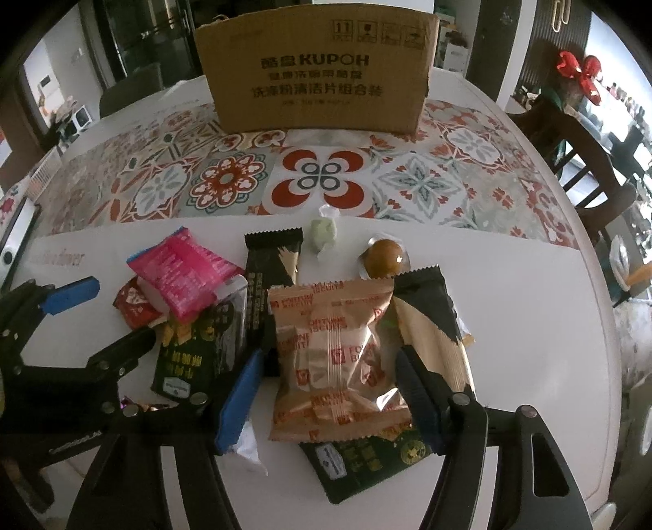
Work out how far the spot at pixel (306, 143) is from the camera's viewpoint.
(A) 23.4 centimetres
(B) 68.0 centimetres
(C) 33.4 centimetres
(D) 47.6 centimetres
(A)
Report the depth value at the tan biscuit packet at pixel (336, 359).
(A) 19.1 centimetres
(B) 10.2 centimetres
(C) 5.4 centimetres
(D) 35.9 centimetres
(B)
I'm checking: the spot at pixel (435, 253) further than 11 centimetres from the camera?
(A) Yes
(B) No
(A)
Between the cardboard box at pixel (318, 73) and the spot at pixel (435, 253), how far is it?
(A) 20.0 centimetres
(B) 11.1 centimetres
(A)
Less than 53 centimetres from the camera: is that where the spot at pixel (254, 144) is?
(A) Yes
(B) No
(A)
Tell me how far into the scene the cardboard box at pixel (318, 73) sits, measured from the camera.
(A) 18.1 centimetres
(B) 28.6 centimetres
(C) 11.5 centimetres
(D) 45.0 centimetres
(A)
Nearer to camera: the spot at pixel (412, 227), or the spot at pixel (222, 139)?
(A) the spot at pixel (412, 227)
(B) the spot at pixel (222, 139)
(A)
Tell me the distance from the viewpoint to the spot at pixel (165, 458).
(A) 10.4 centimetres
(B) 18.2 centimetres
(A)
